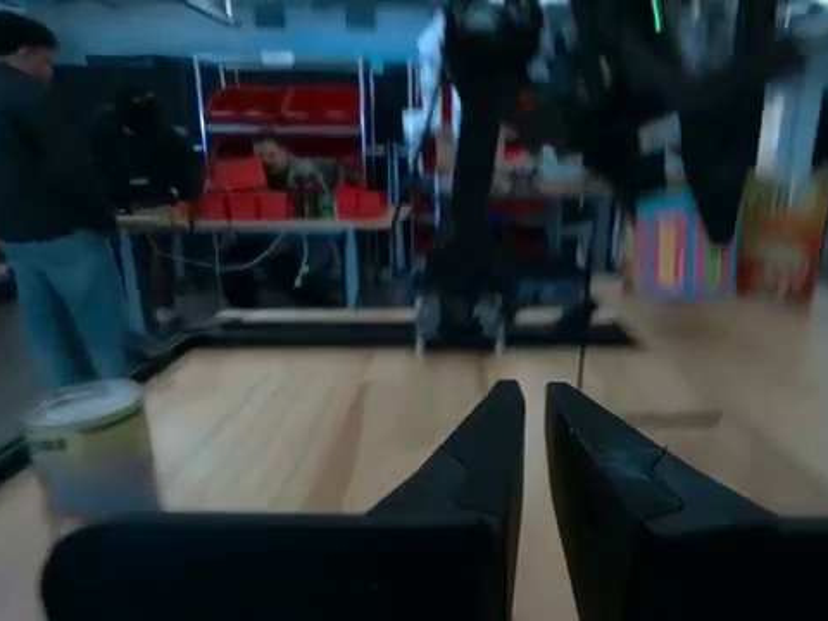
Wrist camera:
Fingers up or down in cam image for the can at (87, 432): down
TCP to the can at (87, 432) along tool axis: 20.4cm
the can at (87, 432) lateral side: left
